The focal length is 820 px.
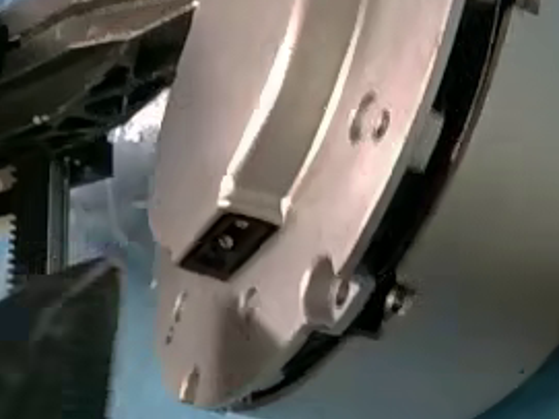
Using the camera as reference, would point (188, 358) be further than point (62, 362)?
Yes

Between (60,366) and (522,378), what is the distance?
5.1cm

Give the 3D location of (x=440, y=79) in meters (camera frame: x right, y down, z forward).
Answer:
(0.015, -0.012, 0.077)

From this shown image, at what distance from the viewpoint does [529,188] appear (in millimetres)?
81

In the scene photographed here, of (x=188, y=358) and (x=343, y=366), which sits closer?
(x=343, y=366)

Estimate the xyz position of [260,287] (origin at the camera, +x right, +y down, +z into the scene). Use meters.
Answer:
(-0.002, 0.009, 0.095)

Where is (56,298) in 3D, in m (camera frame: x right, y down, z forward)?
(-0.023, 0.009, 0.082)

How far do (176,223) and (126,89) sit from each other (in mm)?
54

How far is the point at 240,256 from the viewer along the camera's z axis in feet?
0.328

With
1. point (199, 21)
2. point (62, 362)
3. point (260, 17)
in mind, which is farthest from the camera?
point (199, 21)

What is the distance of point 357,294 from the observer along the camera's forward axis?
82 millimetres

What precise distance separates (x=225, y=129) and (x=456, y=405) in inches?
1.67

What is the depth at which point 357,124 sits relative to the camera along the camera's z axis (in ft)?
0.278

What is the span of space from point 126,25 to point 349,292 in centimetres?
7.9

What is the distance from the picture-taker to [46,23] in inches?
6.17

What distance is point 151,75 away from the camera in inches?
5.93

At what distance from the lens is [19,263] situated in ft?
0.623

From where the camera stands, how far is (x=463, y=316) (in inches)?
3.39

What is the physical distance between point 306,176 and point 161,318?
0.041 metres

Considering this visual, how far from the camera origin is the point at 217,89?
0.108 meters

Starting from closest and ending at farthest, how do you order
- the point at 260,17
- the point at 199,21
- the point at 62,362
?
the point at 62,362 → the point at 260,17 → the point at 199,21

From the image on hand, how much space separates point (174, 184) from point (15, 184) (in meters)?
0.091
